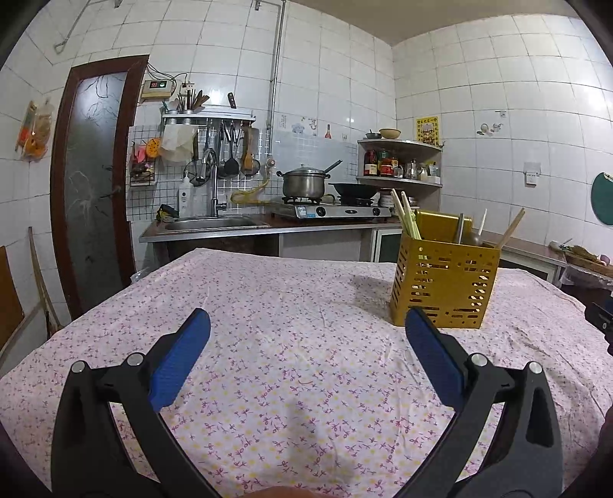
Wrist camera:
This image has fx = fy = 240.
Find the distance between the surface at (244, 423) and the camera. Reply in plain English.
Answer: It's roughly 0.149 m from the lens.
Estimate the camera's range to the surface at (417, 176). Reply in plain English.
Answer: Looks like 1.753 m.
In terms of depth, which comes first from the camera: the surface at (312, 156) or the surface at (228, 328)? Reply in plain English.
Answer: Pretty sure it's the surface at (228, 328).
